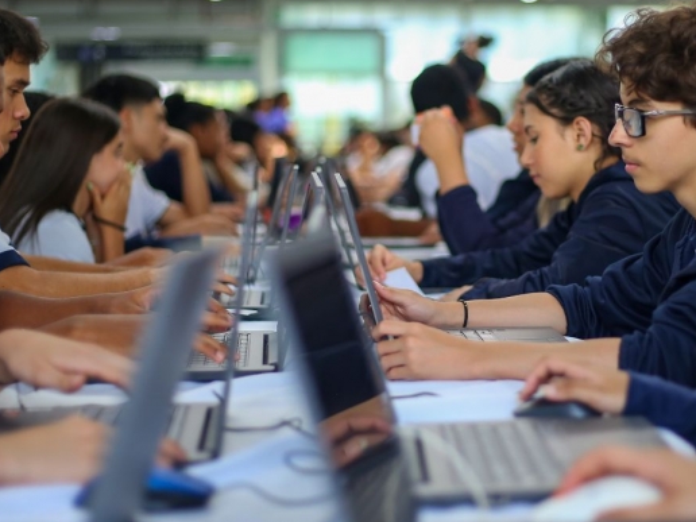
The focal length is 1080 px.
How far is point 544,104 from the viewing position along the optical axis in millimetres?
2860

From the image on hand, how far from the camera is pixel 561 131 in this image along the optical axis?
2.86 metres

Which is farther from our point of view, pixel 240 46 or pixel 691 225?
pixel 240 46

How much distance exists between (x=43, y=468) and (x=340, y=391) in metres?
0.33

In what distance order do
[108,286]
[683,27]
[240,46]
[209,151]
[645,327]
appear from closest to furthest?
[683,27] → [645,327] → [108,286] → [209,151] → [240,46]

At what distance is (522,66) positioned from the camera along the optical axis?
1592 centimetres

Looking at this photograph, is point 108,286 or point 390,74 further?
point 390,74

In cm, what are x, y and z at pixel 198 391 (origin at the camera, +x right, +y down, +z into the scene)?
(-22, 19, 160)

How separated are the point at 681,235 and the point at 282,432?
3.36 feet

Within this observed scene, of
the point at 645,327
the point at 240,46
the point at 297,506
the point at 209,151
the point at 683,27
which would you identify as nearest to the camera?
the point at 297,506

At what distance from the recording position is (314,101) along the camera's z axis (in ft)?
52.6

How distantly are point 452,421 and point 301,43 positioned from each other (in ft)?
49.4

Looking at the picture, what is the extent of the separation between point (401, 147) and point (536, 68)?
748 cm

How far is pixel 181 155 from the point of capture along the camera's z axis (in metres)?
5.54

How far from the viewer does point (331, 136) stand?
1603 cm

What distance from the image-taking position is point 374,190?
27.9 ft

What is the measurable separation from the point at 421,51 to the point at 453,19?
667 mm

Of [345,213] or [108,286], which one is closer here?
[345,213]

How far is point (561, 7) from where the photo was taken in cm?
1621

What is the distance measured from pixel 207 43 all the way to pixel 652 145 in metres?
13.9

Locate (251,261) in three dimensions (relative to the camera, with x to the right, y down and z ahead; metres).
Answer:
(-0.27, 0.00, 3.09)

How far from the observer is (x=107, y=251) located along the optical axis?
3.61 metres

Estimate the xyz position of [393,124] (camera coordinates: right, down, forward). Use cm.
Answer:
(67, -202, 1611)
